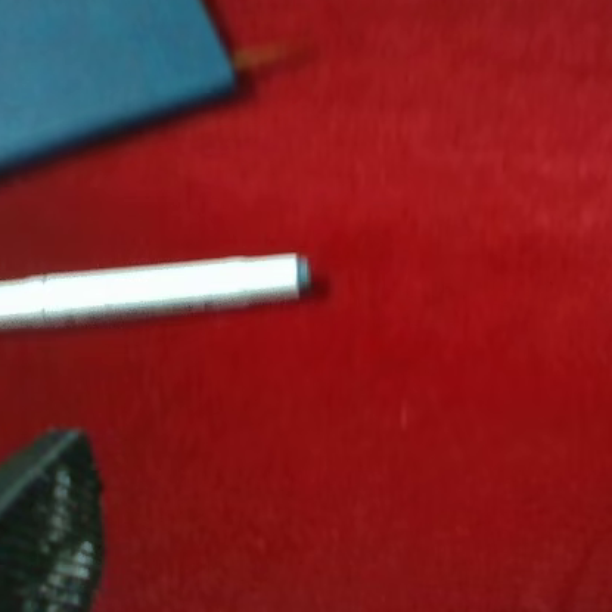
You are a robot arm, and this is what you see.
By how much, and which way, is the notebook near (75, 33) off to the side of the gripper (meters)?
0.182 meters to the left
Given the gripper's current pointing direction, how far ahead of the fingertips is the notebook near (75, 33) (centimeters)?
roughly 39.9 centimeters
